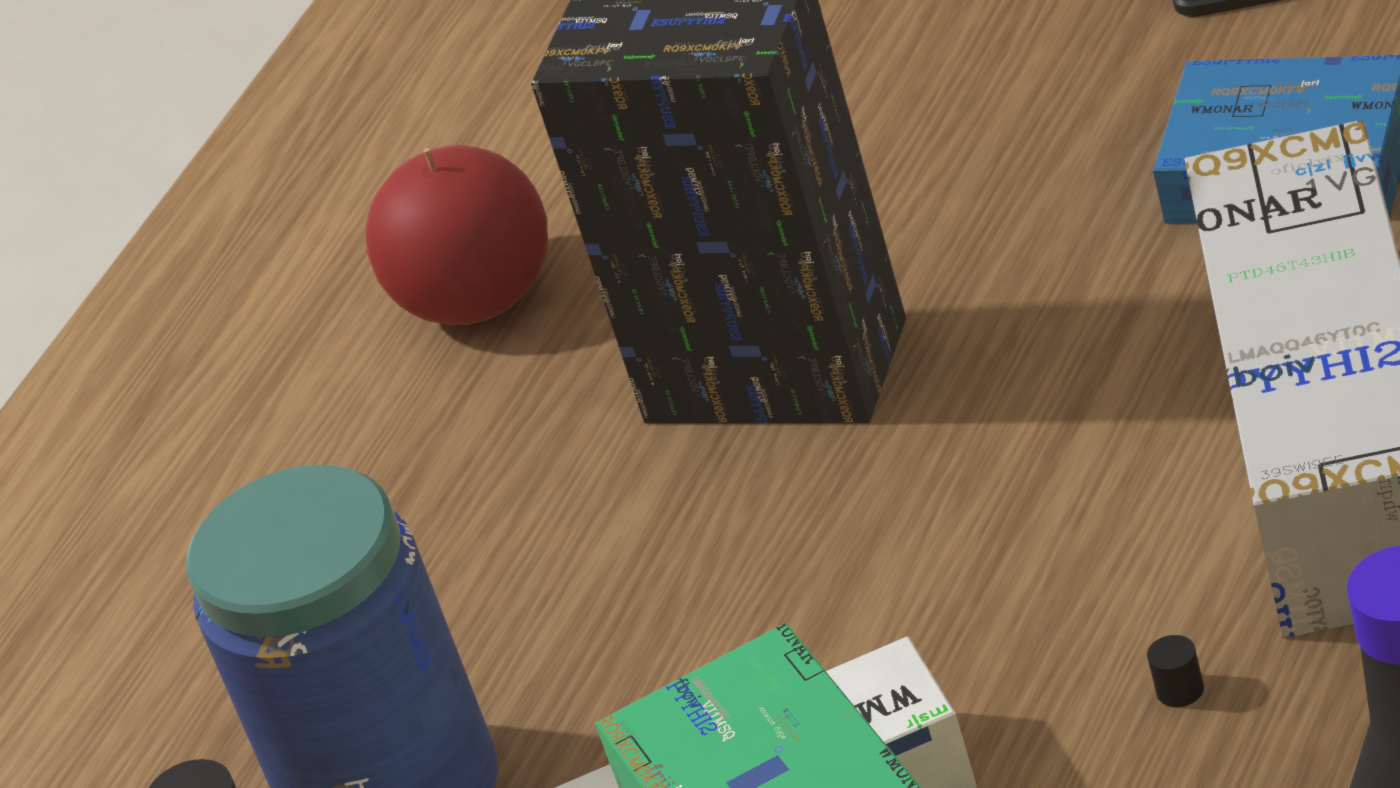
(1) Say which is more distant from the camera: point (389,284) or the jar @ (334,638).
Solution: point (389,284)
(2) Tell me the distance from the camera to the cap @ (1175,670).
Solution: ~1.48 meters
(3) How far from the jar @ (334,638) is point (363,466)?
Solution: ~0.26 meters
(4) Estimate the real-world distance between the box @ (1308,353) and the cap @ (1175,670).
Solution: ~0.13 meters
